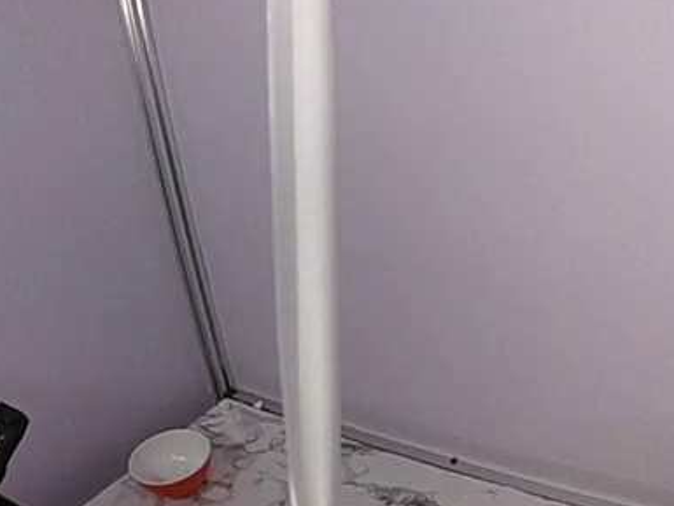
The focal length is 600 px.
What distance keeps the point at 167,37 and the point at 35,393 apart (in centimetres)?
54.2

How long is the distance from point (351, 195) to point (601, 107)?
322mm

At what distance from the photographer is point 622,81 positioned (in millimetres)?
499

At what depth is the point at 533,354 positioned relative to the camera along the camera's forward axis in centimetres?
65.7

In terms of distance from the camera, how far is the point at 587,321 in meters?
0.602

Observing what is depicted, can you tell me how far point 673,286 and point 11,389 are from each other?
2.652 feet

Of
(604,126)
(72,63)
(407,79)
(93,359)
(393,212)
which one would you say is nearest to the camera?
(604,126)

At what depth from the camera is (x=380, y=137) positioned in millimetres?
679

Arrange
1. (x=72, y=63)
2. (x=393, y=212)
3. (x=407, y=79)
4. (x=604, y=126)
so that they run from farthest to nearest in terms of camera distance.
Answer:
(x=72, y=63) > (x=393, y=212) > (x=407, y=79) > (x=604, y=126)

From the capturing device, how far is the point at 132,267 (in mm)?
879

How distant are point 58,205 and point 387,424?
0.557 metres

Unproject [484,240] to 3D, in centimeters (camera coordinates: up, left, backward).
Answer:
(1.4, -16.0, -64.7)

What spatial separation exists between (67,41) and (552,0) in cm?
62.9

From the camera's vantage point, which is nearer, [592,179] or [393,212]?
[592,179]

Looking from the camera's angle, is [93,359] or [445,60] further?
[93,359]

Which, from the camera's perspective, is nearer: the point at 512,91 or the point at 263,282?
the point at 512,91

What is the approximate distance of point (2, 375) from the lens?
2.329 feet

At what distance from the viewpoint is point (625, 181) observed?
529mm

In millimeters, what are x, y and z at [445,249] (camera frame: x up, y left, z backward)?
(5, -123, -681)

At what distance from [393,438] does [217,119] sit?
0.514m

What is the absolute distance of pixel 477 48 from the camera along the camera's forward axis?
572mm

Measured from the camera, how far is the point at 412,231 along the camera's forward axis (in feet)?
2.293

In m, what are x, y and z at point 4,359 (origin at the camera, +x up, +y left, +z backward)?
(-0.137, 0.443, -0.712)
